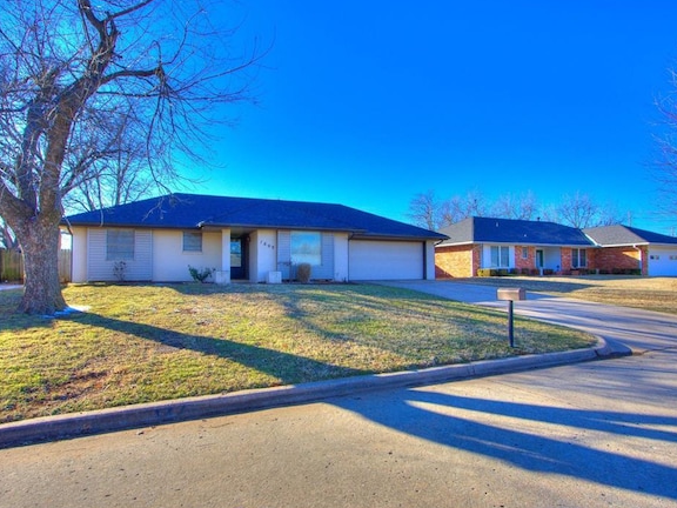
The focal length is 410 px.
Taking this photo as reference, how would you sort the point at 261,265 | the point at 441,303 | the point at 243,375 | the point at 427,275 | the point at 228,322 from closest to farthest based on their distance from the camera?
the point at 243,375, the point at 228,322, the point at 441,303, the point at 261,265, the point at 427,275

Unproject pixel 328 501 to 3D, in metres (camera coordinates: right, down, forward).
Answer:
(-0.07, 1.65, 2.73)

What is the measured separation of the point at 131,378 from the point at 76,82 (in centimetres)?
489

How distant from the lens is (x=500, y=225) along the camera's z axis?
1233 inches

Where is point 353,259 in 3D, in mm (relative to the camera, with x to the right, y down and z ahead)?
(727, 276, 20399)

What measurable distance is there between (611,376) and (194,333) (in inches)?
255

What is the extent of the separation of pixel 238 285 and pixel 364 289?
443 centimetres

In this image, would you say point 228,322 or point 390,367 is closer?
point 390,367

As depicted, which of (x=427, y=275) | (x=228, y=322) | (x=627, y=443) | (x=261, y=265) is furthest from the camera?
(x=427, y=275)

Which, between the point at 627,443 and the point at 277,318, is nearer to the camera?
the point at 627,443

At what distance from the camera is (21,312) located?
8.14 meters

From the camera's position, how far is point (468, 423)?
4.06 metres

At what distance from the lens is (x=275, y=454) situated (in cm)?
342

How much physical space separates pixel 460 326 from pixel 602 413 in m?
4.26

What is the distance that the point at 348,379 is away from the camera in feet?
17.4

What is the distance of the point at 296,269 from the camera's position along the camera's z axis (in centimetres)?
1681

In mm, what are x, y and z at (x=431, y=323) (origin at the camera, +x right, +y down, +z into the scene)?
(1971, 1481, 8698)

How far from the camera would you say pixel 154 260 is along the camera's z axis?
1707 cm

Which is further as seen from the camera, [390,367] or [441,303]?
[441,303]

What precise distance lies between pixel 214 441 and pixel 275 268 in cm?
1318

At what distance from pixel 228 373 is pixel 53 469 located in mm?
2238

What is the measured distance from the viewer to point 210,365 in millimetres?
5546

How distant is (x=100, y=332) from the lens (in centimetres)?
688
